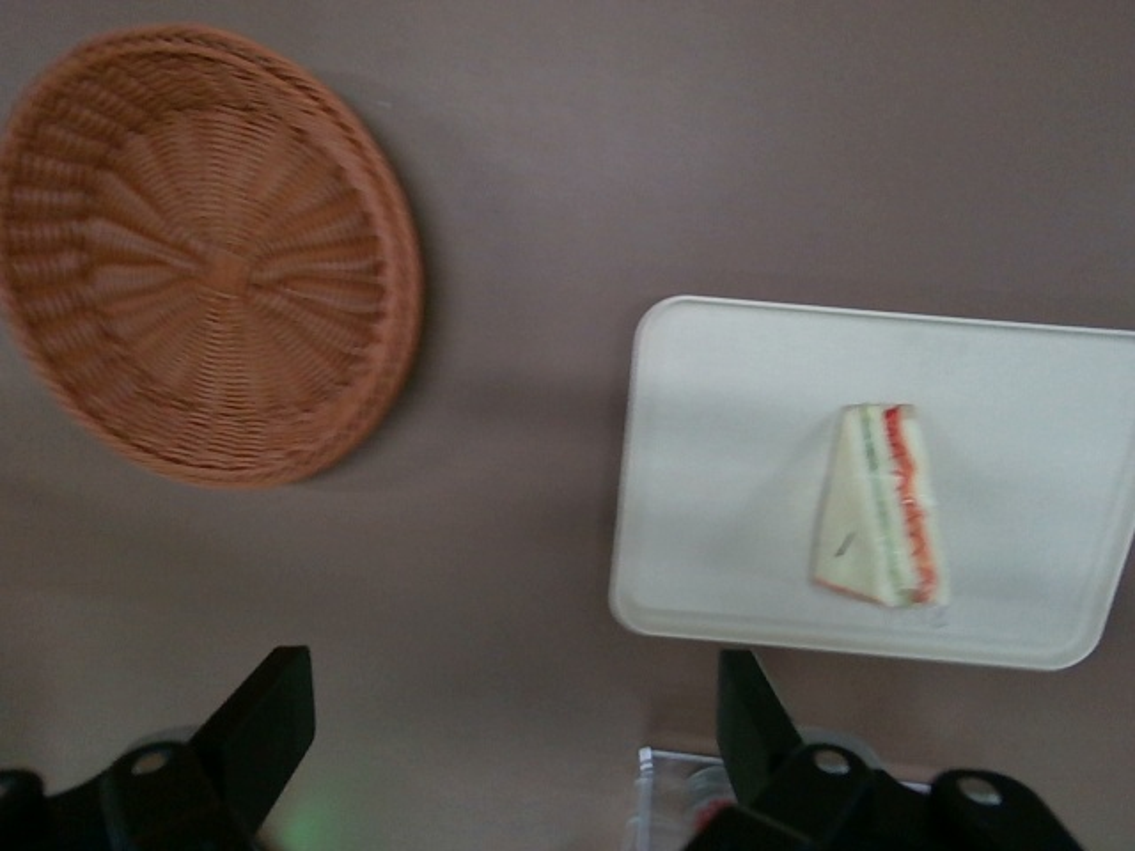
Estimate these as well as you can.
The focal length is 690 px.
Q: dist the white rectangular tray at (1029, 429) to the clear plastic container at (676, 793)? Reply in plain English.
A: That's roughly 40.1 centimetres.
